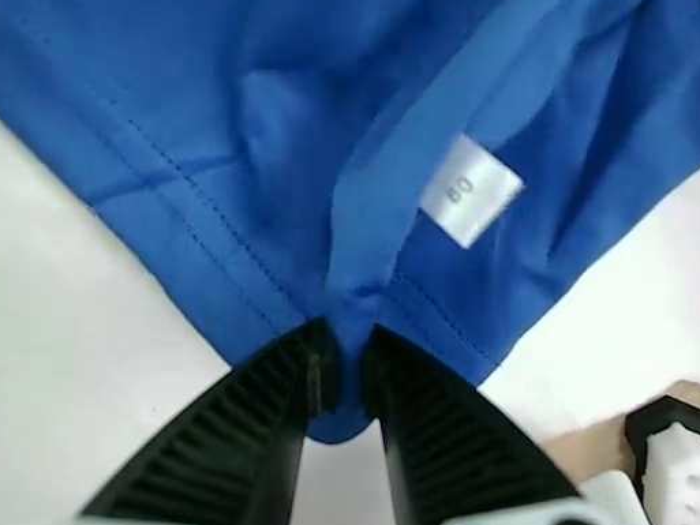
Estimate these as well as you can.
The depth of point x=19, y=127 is 16.1 centimetres.
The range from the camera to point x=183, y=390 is 18.9 centimetres.
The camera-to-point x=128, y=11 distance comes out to 14.8 centimetres.
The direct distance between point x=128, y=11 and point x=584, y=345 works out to 14.6 centimetres.
